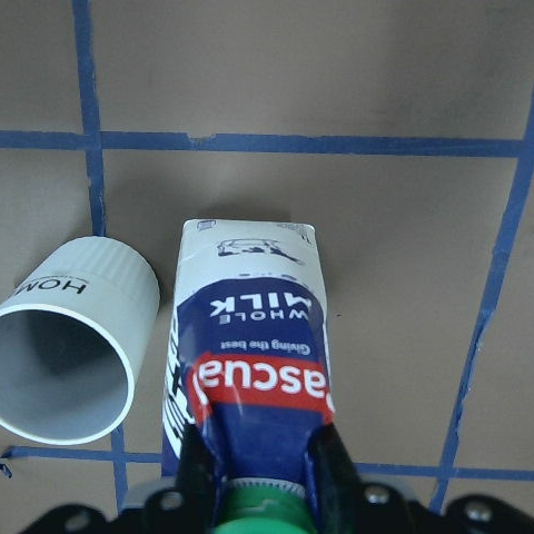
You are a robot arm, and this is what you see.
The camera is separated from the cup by three hundred six millimetres.
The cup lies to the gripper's left.
